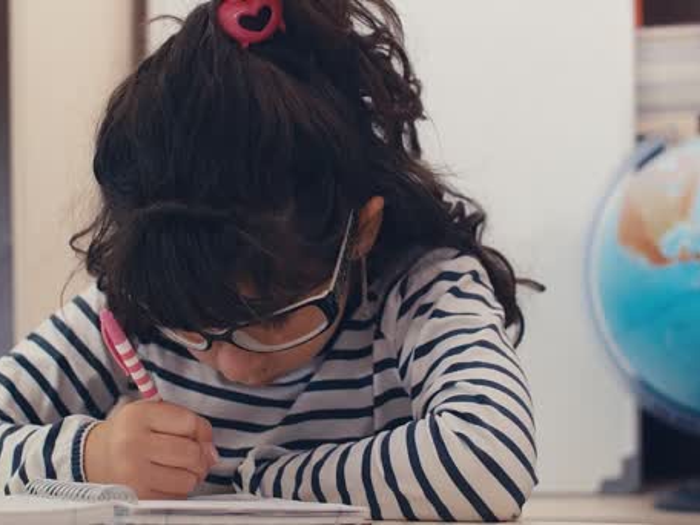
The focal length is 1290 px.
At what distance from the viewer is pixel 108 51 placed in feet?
6.90

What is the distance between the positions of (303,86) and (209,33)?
0.06m

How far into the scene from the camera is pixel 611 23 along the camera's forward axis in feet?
7.48

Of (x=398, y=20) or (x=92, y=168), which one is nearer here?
(x=92, y=168)

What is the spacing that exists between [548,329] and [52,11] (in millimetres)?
1022

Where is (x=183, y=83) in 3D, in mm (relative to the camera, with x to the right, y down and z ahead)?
(-90, -97, 695)

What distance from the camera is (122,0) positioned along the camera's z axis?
2175 mm

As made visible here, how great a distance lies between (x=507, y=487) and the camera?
661 mm

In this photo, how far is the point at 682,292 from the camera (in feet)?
6.66

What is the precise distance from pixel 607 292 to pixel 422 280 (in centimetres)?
138

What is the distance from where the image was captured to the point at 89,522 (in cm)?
48

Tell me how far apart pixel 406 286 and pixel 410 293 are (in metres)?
0.01

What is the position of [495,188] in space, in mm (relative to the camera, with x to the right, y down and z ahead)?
(258, -132, 2300)

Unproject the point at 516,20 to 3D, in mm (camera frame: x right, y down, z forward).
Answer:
(295, -428, 2293)

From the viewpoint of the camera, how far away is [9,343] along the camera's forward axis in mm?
1661

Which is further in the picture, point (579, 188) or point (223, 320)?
point (579, 188)

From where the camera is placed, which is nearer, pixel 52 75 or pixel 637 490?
pixel 52 75

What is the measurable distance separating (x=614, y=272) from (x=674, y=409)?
0.25 m

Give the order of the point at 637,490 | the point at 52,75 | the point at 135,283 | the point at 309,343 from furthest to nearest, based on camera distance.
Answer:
1. the point at 637,490
2. the point at 52,75
3. the point at 309,343
4. the point at 135,283

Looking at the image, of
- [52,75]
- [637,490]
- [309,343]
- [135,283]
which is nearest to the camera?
[135,283]

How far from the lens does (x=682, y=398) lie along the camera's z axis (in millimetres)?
2109

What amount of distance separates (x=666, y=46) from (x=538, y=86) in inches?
9.8

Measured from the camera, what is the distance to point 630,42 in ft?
7.49
